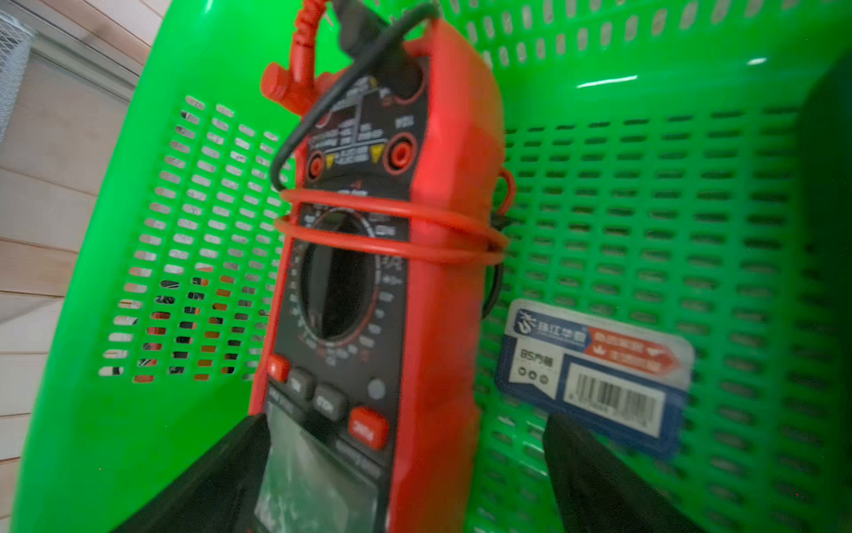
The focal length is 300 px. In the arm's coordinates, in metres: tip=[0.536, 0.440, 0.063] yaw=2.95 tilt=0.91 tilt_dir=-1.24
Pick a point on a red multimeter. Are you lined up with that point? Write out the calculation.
Red multimeter: pixel (349, 259)
Spot straight below the gripper: (410, 432)
Gap right in the picture: about -0.004 m
Gap up in the picture: about 0.047 m
Picture right, in the arm's axes = (cos(yaw), sin(yaw)) = (cos(2.95), sin(2.95)) = (-0.982, 0.190)
Picture up, in the arm's axes = (-sin(yaw), cos(yaw)) = (-0.190, -0.982)
Move = gap right * picture right + gap up * picture up = -0.004 * (-0.982, 0.190) + 0.047 * (-0.190, -0.982) = (-0.005, -0.047) m
Target = tip + move = (0.536, 0.440) + (-0.005, -0.047) = (0.531, 0.393) m
Length of the move = sqrt((-0.005)^2 + (-0.047)^2) = 0.047 m
Lined up (within 0.02 m)? 0.047 >= 0.02, so no
